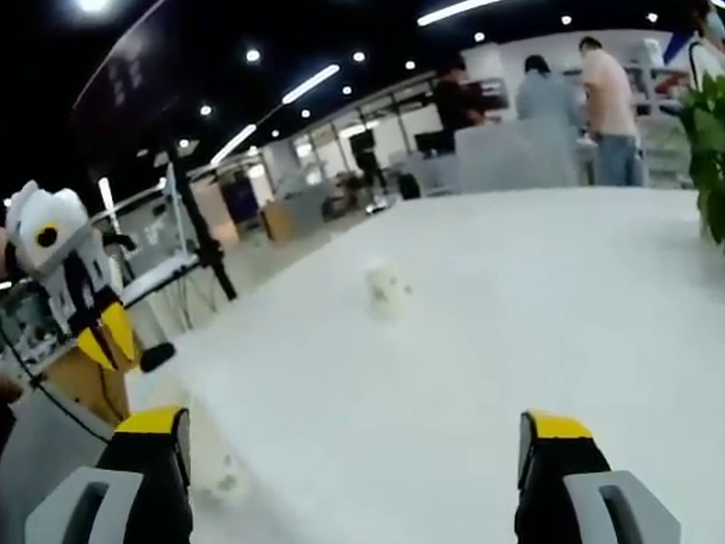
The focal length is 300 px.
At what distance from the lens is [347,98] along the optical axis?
5.58 m

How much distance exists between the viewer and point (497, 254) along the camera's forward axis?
1.719 feet

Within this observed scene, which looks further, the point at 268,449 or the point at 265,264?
the point at 265,264

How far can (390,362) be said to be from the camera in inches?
13.53

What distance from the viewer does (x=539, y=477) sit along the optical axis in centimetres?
5.9

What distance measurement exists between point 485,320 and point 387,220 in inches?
28.48

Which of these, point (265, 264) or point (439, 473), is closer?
point (439, 473)

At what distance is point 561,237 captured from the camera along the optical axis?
0.50m

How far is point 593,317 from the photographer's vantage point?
0.28m

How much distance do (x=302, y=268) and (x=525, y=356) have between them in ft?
2.14

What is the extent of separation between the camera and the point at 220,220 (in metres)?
5.80

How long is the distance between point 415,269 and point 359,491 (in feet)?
1.43

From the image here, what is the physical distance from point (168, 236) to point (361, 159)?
14.424ft

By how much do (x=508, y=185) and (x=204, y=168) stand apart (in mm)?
6144

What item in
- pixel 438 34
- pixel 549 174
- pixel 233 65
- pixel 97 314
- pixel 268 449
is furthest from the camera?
pixel 438 34

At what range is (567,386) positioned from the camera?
21.6cm

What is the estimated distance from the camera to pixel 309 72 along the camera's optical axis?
160.85 inches

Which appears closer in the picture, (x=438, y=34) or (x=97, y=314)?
(x=97, y=314)

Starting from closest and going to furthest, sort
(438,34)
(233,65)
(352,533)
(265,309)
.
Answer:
(352,533)
(265,309)
(233,65)
(438,34)

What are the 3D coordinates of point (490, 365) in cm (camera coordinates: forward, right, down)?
(28.4, 13.6, 9.7)

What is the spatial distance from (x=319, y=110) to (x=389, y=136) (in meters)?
1.61

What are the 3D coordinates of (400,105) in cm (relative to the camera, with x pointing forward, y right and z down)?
(560.5, 82.8, -354.0)

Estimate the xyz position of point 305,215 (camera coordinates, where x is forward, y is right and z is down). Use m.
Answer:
(5.636, -1.106, -1.108)
